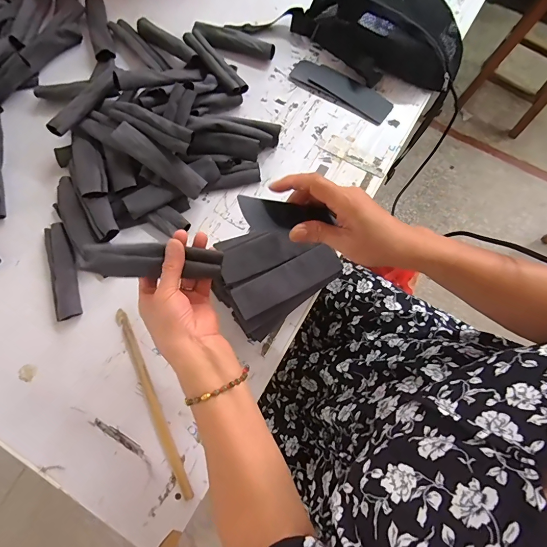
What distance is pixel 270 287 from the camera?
46.2 cm

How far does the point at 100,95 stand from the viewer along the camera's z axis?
545mm

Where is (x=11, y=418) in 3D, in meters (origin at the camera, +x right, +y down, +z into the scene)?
(-0.360, 0.199, 0.473)

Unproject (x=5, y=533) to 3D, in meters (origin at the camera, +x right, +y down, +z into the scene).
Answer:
(-0.870, 0.844, 1.117)

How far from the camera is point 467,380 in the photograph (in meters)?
0.291

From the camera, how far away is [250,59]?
2.029 feet

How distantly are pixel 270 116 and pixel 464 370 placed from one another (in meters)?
0.494

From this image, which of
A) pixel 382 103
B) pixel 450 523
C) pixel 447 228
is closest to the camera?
pixel 450 523

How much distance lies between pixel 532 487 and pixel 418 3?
26.15 inches

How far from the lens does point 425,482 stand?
24.0 cm

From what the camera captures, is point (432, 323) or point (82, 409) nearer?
point (82, 409)

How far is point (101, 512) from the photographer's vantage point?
44.2 cm

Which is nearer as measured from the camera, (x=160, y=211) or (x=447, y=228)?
(x=160, y=211)

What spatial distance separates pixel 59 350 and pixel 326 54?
2.163 feet

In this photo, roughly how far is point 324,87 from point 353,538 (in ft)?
2.058

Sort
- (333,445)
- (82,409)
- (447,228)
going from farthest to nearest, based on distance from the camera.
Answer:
1. (447,228)
2. (82,409)
3. (333,445)

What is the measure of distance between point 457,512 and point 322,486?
0.256 m

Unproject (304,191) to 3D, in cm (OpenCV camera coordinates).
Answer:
(3.1, -8.0, 33.5)

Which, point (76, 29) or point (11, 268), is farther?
point (76, 29)

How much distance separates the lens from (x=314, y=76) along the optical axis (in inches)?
24.01

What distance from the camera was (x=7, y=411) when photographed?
475 mm

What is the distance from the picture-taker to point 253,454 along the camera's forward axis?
0.327 m

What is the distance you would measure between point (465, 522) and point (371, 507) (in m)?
0.067
